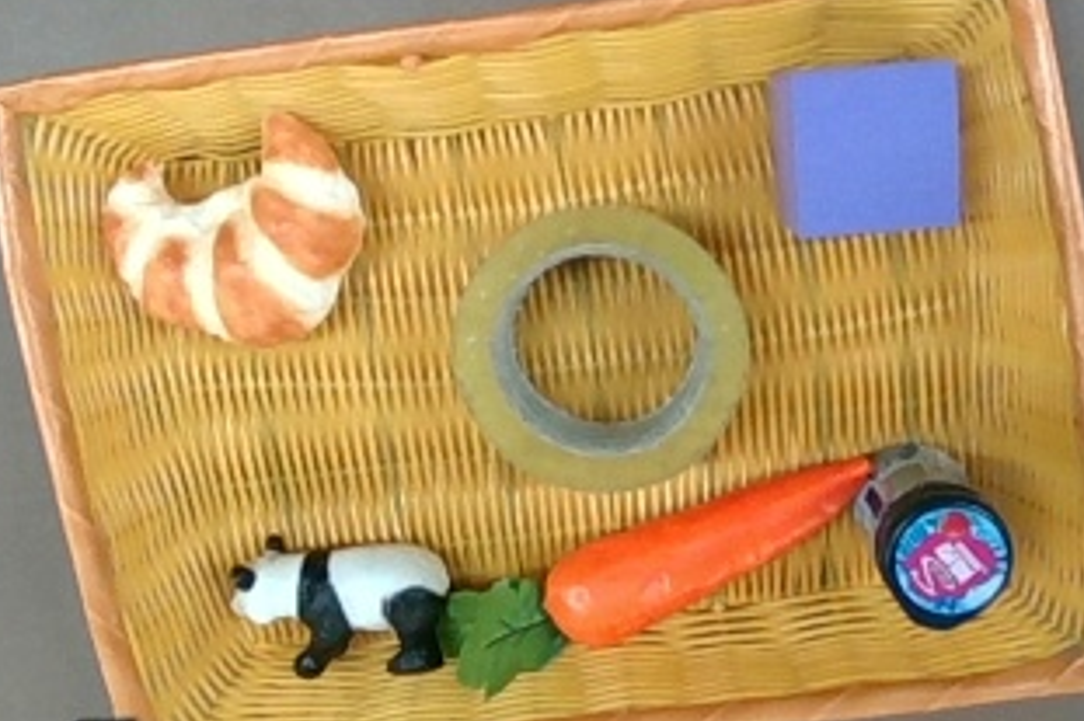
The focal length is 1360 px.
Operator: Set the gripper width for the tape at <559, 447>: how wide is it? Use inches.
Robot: 4.4 inches
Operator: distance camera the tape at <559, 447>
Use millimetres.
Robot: 521 millimetres
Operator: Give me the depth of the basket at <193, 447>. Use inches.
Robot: 22.3 inches
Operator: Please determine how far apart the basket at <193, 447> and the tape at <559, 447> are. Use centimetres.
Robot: 16.3 centimetres
